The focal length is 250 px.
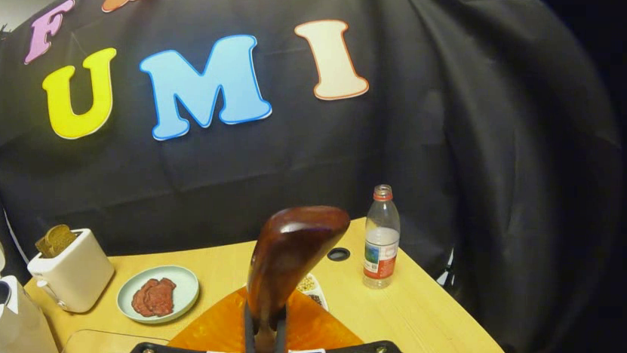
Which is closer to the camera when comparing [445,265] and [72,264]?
[72,264]

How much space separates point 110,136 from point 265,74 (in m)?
0.504

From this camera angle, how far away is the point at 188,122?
57.7 cm

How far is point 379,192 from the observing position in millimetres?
370

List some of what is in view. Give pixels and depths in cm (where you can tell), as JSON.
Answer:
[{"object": "white toaster", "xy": [75, 274], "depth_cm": 28.2}, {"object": "cooker", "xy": [7, 330]}, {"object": "dark wooden spoon", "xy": [294, 247], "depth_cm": 7.6}, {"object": "clear bottle", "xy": [381, 236]}]

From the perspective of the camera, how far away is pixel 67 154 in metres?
0.465

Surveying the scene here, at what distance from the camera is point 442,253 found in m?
0.682

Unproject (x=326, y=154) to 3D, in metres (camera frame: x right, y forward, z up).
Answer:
(0.038, 0.688, 0.071)

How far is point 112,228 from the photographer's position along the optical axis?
1.845 ft

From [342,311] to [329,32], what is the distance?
31.80 inches

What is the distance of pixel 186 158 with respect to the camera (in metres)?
0.595

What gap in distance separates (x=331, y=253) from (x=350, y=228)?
133 mm

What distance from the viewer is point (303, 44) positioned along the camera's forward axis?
615mm

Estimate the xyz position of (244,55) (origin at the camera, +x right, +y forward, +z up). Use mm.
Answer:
(-173, 582, 390)

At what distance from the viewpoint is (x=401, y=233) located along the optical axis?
0.724m

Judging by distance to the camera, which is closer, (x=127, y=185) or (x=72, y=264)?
(x=72, y=264)

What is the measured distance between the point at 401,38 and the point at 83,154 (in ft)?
3.627
